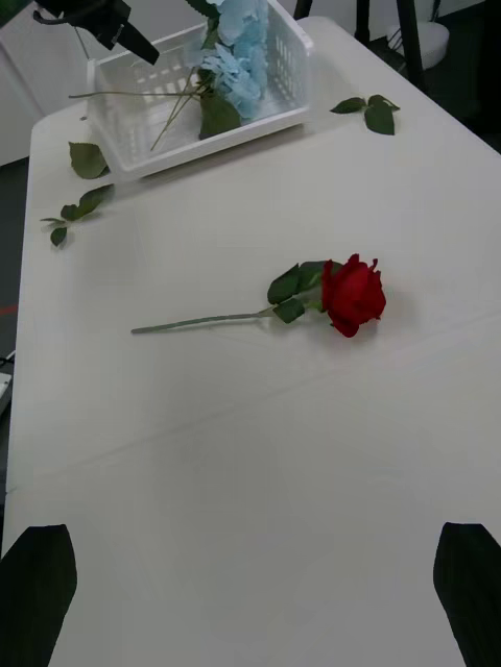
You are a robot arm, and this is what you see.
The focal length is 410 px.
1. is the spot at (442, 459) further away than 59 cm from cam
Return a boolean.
false
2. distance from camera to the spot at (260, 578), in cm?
about 35 cm
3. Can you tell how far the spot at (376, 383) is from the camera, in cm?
about 42 cm
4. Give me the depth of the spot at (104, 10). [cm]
about 58 cm
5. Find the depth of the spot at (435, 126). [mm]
about 630 mm
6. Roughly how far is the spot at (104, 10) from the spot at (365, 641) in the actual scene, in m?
about 0.80 m
